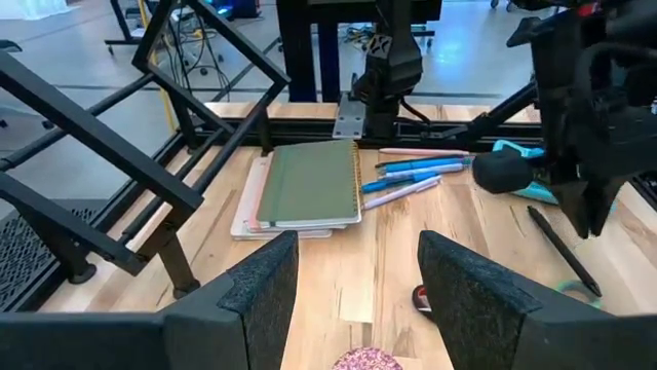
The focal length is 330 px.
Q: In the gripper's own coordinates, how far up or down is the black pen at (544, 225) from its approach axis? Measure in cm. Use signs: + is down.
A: 13.0
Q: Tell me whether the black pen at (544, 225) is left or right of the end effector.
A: right
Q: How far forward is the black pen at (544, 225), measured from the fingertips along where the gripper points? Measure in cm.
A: 27.8
